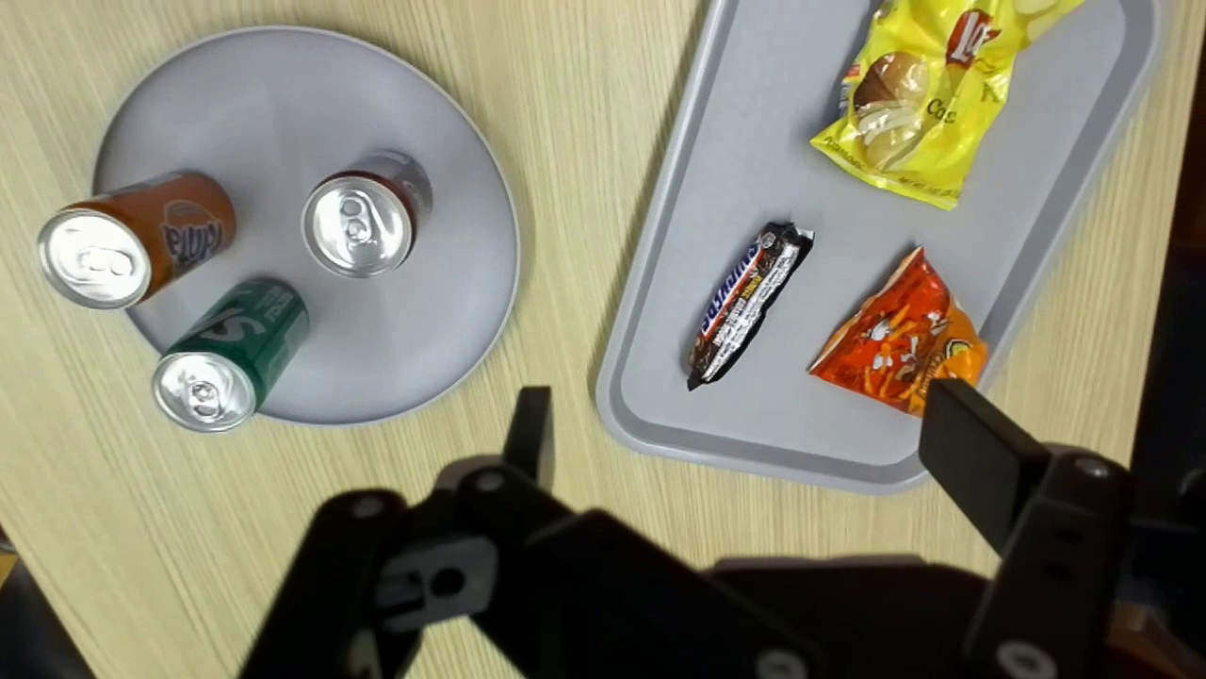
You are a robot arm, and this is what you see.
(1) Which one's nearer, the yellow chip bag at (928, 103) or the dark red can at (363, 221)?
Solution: the dark red can
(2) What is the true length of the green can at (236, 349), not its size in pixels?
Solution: 10.9 centimeters
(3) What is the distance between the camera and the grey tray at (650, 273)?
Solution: 48.5 centimeters
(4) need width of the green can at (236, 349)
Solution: 5.6 centimeters
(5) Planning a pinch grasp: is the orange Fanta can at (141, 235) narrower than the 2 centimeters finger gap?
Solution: no
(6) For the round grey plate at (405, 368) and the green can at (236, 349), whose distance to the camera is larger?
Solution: the round grey plate
